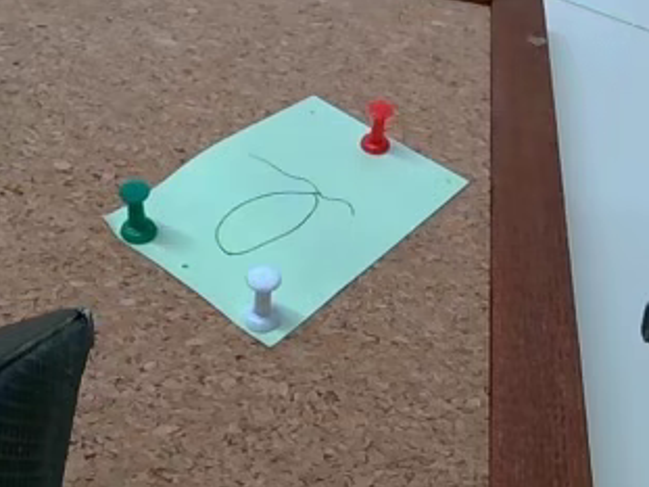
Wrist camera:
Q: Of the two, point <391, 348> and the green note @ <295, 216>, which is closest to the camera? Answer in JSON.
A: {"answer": "point <391, 348>"}
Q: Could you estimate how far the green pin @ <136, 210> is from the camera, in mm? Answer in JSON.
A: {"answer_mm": 173}
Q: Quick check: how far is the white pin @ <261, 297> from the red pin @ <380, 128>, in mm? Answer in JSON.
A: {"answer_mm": 70}
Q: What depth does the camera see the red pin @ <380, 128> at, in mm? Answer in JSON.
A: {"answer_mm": 210}
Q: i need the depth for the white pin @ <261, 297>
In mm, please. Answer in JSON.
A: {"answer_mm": 159}
